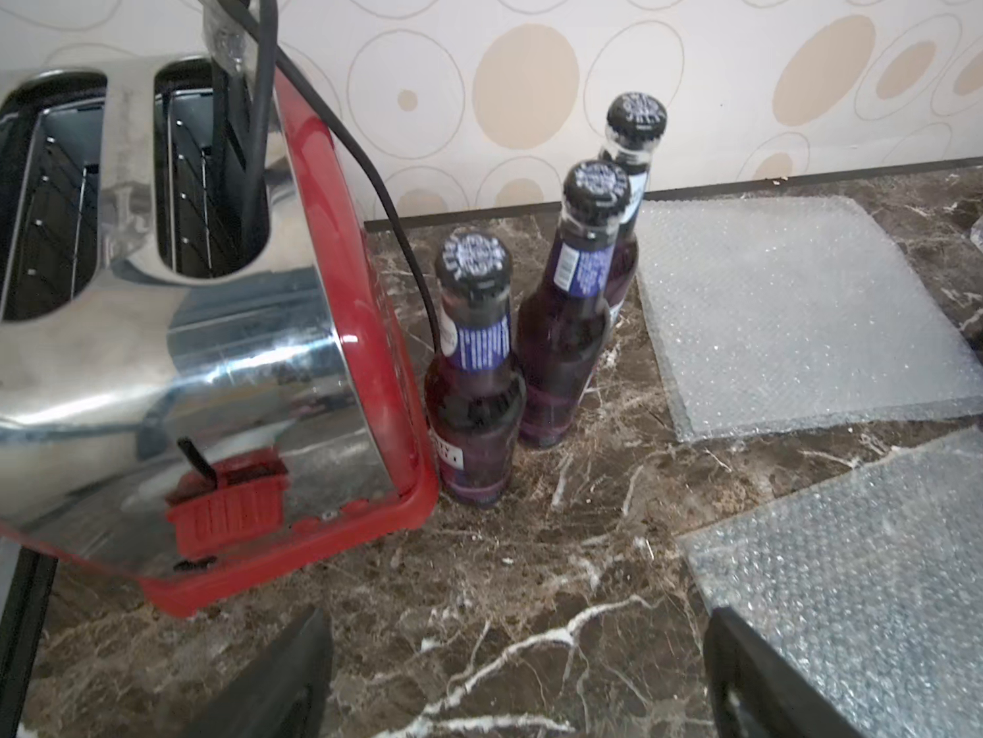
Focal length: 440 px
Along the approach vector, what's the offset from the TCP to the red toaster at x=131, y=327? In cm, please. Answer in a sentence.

The forward distance from the fingertips along the gripper's pointing direction to the red toaster at x=131, y=327 is 8.6 cm.

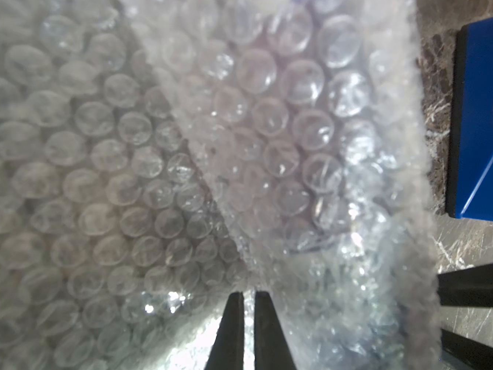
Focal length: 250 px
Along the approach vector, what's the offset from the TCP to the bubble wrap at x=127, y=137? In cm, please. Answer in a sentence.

The forward distance from the fingertips along the gripper's pointing direction to the bubble wrap at x=127, y=137 is 1.1 cm.

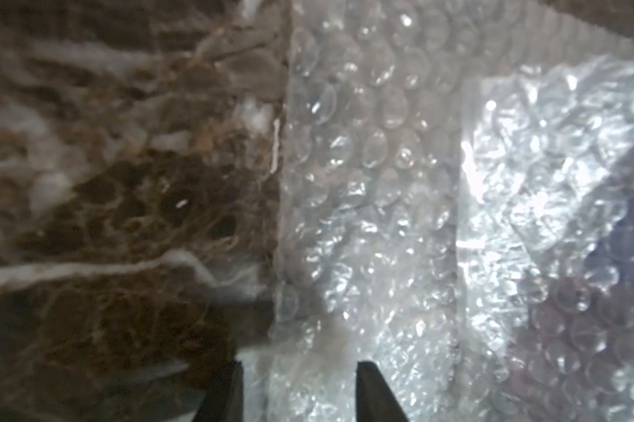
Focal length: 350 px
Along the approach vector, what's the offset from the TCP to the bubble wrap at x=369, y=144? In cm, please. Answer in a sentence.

The forward distance from the fingertips along the gripper's pointing direction to the bubble wrap at x=369, y=144 is 2.8 cm.

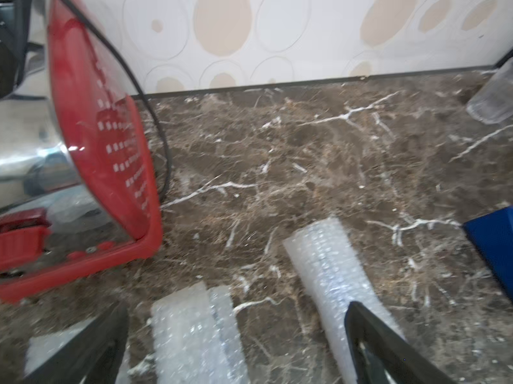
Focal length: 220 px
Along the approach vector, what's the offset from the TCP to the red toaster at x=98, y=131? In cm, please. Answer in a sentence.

The forward distance from the fingertips along the gripper's pointing direction to the red toaster at x=98, y=131 is 10.3 cm.

